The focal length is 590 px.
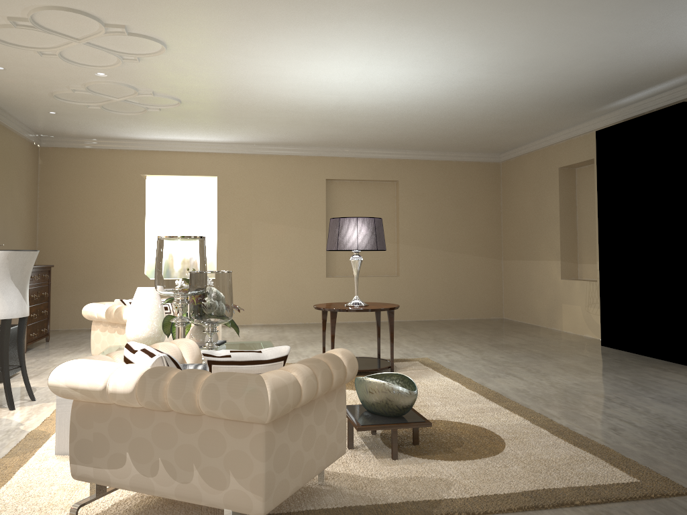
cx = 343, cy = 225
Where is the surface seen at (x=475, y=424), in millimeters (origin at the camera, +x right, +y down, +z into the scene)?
(687, 1035, 3098)

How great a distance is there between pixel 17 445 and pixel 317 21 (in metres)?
2.85

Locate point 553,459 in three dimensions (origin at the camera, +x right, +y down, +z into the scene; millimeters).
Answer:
(906, 1008, 2559)

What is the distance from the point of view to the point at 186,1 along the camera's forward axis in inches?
136

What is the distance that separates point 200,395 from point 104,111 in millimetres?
5078

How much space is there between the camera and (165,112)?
20.0ft

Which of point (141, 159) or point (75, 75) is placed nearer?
point (75, 75)

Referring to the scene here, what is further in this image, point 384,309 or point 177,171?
point 177,171

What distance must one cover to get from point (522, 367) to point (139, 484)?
356cm

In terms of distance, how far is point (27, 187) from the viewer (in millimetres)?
6933

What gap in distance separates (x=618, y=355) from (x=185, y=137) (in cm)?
539

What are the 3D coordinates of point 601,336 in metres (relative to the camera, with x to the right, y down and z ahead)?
(2.55, 1.09, 5.86)

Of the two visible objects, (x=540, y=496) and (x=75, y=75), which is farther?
(x=75, y=75)

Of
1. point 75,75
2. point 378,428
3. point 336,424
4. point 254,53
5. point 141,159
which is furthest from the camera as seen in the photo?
point 141,159

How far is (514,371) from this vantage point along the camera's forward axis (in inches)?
180

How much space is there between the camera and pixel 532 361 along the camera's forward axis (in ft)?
16.5

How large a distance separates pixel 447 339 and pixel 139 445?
4.85 metres

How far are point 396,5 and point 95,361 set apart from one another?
259 cm

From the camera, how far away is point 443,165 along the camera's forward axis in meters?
8.42

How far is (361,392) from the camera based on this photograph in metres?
2.76

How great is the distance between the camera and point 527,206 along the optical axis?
784 centimetres

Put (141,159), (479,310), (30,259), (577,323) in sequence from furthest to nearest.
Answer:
(479,310)
(141,159)
(577,323)
(30,259)

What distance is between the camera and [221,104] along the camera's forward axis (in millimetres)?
5770
